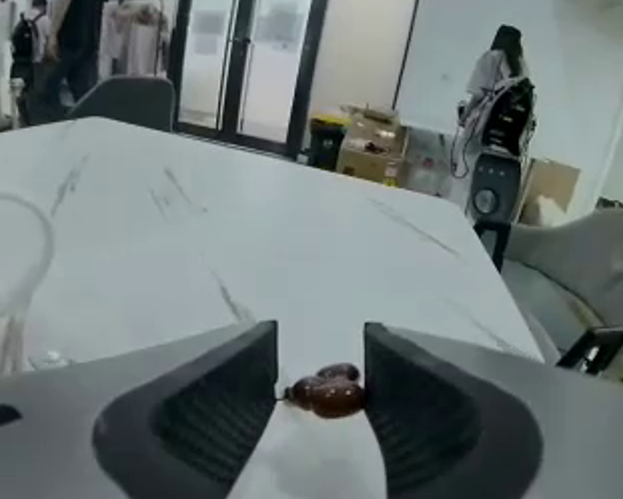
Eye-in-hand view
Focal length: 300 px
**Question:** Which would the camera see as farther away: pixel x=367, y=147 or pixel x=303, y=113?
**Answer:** pixel x=303, y=113

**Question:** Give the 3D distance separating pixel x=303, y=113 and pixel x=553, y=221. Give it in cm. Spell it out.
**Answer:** two hundred sixty-six centimetres

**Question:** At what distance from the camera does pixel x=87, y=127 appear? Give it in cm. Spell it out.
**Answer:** forty-three centimetres

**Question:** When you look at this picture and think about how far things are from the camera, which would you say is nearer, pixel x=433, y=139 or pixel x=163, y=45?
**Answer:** pixel x=433, y=139

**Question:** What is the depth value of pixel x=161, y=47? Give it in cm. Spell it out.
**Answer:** two hundred forty-five centimetres

